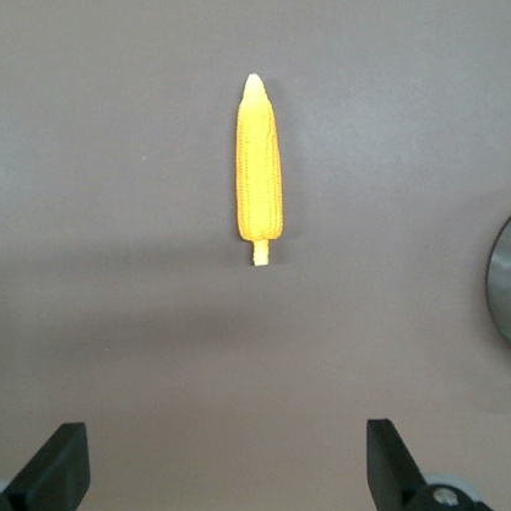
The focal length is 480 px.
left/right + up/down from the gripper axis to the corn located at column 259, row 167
Right: 1.3 cm; up: 11.2 cm.
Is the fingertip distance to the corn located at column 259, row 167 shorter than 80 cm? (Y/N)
Y.
